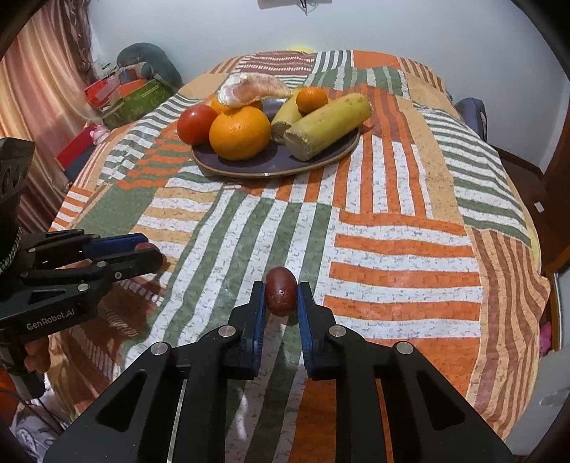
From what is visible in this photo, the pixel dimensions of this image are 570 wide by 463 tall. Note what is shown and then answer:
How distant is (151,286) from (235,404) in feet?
0.34

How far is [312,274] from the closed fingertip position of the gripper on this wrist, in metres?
0.03

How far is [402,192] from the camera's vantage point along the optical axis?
0.17 metres

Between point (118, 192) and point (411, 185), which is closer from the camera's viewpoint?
point (411, 185)

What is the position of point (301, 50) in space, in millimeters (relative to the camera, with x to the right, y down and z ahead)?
(132, -1091, 950)

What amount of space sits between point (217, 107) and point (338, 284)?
23.2cm

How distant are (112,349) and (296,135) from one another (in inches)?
8.84

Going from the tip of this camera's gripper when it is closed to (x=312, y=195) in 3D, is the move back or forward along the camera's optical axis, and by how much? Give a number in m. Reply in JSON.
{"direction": "forward", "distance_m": 0.054}

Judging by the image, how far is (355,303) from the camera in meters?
0.13

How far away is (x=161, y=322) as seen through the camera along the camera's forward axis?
127 mm

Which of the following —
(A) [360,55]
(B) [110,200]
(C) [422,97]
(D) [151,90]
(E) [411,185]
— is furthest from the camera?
(D) [151,90]

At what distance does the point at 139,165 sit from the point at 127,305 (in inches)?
9.16

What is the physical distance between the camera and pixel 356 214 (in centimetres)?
17.0

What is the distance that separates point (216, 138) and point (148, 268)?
13.6cm

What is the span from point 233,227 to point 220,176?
75mm

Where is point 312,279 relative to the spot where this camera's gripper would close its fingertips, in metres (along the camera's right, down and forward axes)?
(0.021, -0.008, 0.015)

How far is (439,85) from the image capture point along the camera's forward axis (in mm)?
325

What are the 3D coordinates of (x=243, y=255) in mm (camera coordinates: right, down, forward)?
(-25, 13, 154)

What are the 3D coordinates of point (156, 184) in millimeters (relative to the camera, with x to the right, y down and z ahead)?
(-145, -62, 228)

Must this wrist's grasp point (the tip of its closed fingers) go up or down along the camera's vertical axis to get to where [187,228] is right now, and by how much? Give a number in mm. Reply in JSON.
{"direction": "up", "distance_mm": 43}

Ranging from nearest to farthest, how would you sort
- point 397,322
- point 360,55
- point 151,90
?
point 397,322
point 360,55
point 151,90

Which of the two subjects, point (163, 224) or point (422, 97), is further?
point (422, 97)

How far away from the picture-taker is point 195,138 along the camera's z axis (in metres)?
0.21

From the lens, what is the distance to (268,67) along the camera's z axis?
1.455 feet

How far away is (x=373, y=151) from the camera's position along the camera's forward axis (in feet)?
0.67

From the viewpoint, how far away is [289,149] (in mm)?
207

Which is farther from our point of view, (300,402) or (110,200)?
(110,200)
